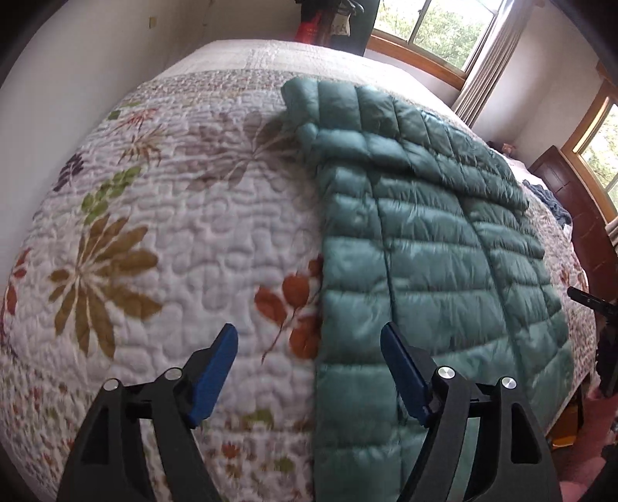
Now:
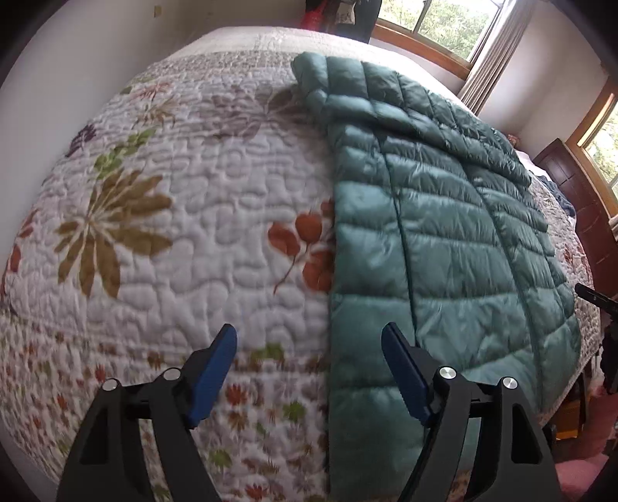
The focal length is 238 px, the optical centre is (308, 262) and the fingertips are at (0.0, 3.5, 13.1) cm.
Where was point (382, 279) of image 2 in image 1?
[368, 348]
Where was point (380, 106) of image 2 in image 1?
[374, 141]
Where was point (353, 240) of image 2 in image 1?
[340, 309]
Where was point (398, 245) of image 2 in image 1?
[386, 308]
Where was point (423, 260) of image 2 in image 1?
[411, 320]
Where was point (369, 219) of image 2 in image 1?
[357, 281]
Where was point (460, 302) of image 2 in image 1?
[447, 357]
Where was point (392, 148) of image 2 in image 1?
[385, 192]
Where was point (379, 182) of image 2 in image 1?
[370, 235]
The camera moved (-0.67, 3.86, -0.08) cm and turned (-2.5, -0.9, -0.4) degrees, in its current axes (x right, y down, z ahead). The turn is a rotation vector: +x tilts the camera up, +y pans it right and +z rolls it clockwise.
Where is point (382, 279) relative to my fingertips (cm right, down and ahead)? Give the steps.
Match in image 1: (368, 348)
Lens distortion: too large to triangulate
Depth ≈ 14.8 cm
Right of the camera ≈ 4.8 cm
Down from the camera ≈ 1.1 cm
Offset = (right, down, depth) - fingertips = (4.8, 1.1, 14.8) - (0.0, 3.5, 13.1) = (4.8, -2.4, 1.7) cm
Between the fingers? no
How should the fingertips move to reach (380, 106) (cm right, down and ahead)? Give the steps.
Match in image 1: (374, 141)
Lens distortion: too large to triangulate
Depth ≈ 22.6 cm
Right of the camera ≈ 8.5 cm
Down from the camera ≈ -18.3 cm
Offset = (right, down, depth) - fingertips = (8.5, -18.3, 22.6) - (0.0, 3.5, 13.1) = (8.5, -21.8, 9.5) cm
Between the fingers? no
